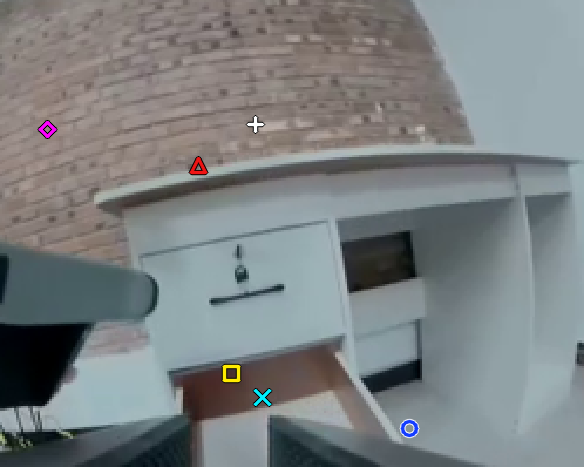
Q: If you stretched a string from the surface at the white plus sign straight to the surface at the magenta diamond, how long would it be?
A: Roughly 83.1 centimeters in a straight line.
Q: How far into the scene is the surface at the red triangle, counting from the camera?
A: Maybe 94.0 centimeters.
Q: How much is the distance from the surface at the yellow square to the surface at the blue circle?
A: My estimate is 73.1 centimeters.
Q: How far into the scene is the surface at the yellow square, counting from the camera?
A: 38.8 centimeters or so.
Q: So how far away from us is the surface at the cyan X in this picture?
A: Approximately 41.8 centimeters.
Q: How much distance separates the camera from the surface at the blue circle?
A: Its depth is about 74.0 centimeters.
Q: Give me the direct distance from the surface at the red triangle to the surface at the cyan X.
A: roughly 80.4 centimeters
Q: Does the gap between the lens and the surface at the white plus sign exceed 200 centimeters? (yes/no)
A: no
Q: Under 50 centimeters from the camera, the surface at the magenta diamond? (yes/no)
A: no
